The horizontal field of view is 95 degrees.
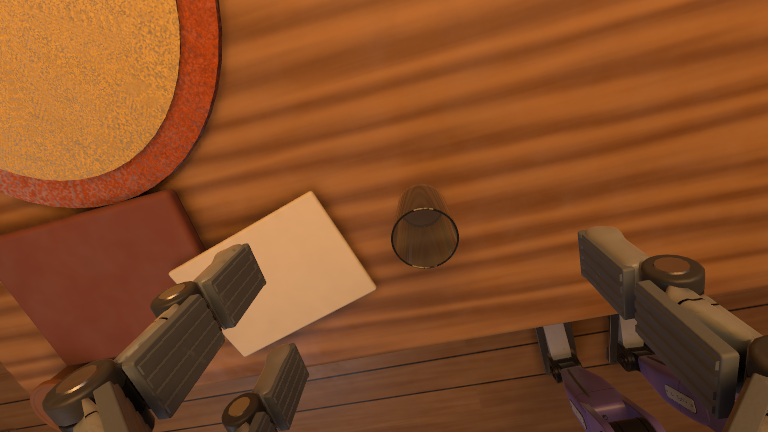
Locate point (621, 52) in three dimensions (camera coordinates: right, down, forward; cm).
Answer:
(24.0, -16.5, 35.7)

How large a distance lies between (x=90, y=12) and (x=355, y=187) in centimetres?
32.3

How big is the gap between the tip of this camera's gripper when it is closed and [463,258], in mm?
319

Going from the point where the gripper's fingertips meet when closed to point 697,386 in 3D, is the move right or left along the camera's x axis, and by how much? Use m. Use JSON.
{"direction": "right", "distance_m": 0.061}

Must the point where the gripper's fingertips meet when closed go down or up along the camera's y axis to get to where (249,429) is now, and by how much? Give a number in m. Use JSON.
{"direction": "down", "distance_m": 0.047}

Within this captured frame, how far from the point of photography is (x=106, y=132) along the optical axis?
0.407m

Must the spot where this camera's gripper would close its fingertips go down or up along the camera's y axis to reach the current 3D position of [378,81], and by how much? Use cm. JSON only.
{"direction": "up", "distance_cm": 17.4}

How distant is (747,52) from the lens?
351 mm

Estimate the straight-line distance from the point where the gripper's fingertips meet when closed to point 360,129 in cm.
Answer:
28.5

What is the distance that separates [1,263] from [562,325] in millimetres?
1178

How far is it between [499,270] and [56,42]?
564 millimetres

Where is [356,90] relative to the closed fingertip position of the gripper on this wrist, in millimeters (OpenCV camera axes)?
(-46, -166, 235)

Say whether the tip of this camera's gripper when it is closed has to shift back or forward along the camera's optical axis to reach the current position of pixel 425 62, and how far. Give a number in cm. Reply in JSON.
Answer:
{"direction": "forward", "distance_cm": 22.1}

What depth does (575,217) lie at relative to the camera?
1.399 ft

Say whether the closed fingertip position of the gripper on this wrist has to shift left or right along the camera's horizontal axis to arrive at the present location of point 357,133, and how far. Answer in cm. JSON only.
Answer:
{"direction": "left", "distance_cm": 4.6}

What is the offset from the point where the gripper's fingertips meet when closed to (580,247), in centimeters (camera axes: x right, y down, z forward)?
(6.0, -1.7, -1.4)

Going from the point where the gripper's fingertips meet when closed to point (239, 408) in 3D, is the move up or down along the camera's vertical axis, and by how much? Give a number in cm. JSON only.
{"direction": "down", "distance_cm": 4.5}

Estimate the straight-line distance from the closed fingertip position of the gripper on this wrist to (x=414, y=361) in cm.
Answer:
106.7

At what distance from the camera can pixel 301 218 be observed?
43.2cm

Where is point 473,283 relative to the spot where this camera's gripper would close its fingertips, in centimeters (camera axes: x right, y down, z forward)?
(10.3, 6.0, 31.9)
